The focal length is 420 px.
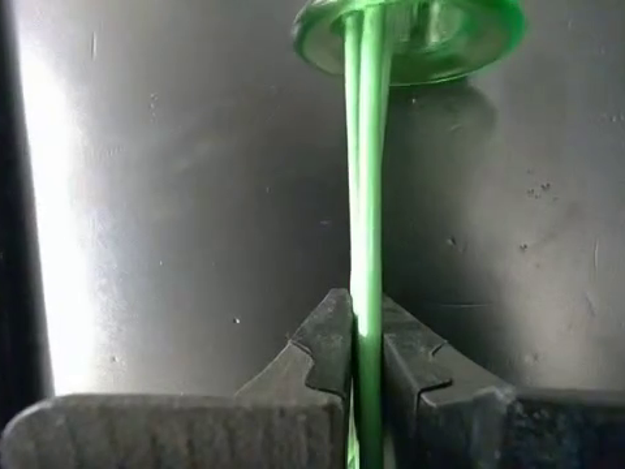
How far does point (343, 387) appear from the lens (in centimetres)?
6.1

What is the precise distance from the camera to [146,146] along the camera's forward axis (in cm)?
14.1

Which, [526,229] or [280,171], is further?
[280,171]

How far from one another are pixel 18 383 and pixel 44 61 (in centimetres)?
11.7

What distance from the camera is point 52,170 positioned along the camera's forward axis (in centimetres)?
15.2

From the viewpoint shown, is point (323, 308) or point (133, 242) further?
point (133, 242)

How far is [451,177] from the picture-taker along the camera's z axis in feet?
0.37

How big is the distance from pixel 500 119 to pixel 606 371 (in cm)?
6.8

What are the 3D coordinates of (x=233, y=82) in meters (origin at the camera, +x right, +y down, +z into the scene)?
(-0.025, -0.048, 0.134)

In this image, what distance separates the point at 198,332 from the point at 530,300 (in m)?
0.09

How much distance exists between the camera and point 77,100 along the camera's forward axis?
15.2 centimetres

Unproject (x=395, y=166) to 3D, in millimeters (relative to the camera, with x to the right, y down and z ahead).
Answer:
(23, -19, 118)

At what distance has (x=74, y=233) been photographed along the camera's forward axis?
146 mm

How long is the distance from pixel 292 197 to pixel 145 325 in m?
0.06

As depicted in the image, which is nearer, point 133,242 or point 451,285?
point 451,285

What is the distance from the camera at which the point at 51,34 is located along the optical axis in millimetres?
159

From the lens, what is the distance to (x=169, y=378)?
0.13 meters
